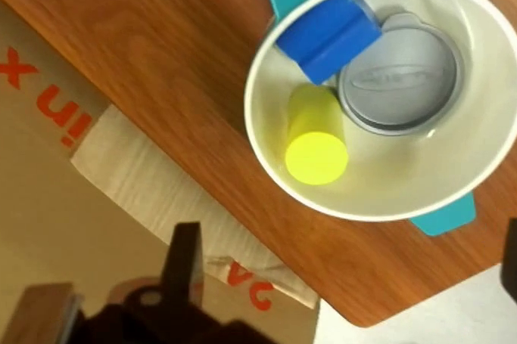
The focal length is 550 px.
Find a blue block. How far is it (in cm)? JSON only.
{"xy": [334, 32], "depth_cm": 26.1}
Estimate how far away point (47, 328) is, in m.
0.10
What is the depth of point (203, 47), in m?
0.31
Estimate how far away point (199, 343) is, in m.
0.09
